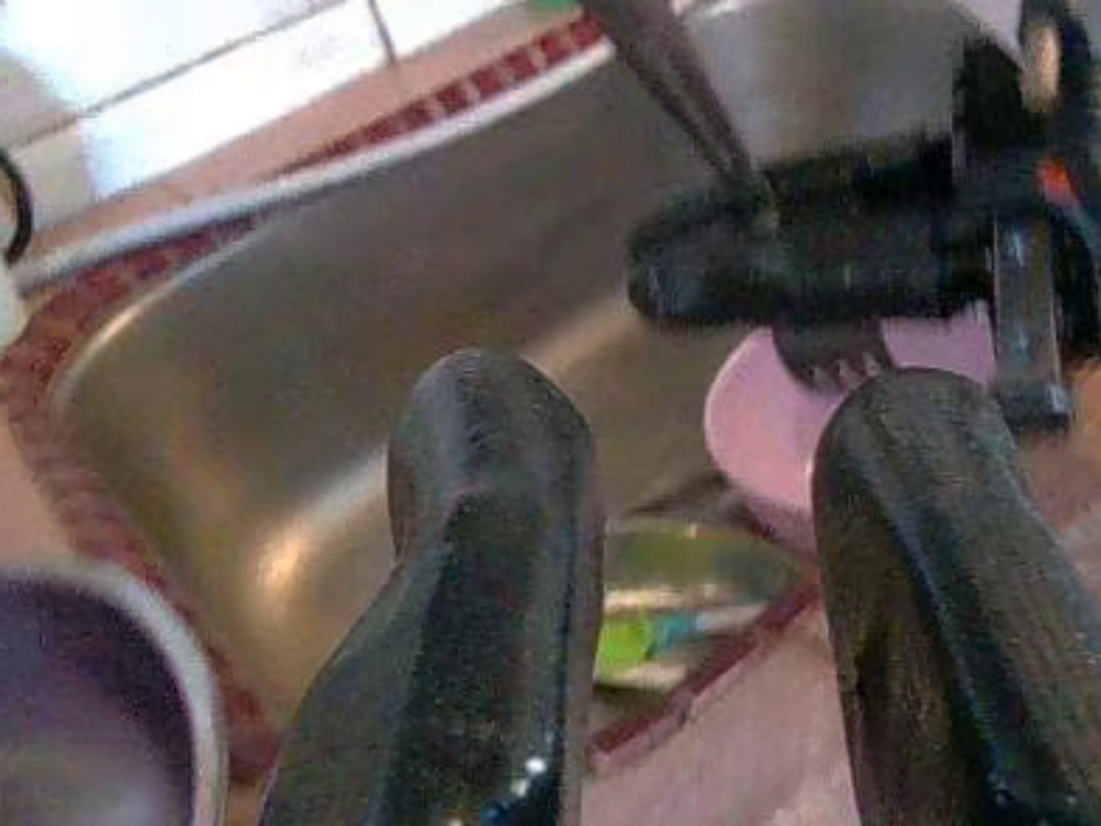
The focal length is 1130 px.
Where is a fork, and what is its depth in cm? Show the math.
Position in the image: (829, 361)
Edges: (783, 361), (889, 354)
Apparent span = √((889 - 783)² + (361 - 354)²) = 106 px
Actual span ≈ 2.3 cm
Distance = focal length · actual span / apparent span = 1130 · 2.3 / 106 = 24.5 cm
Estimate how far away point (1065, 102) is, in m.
0.166
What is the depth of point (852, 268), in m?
0.226
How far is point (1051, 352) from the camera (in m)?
0.190
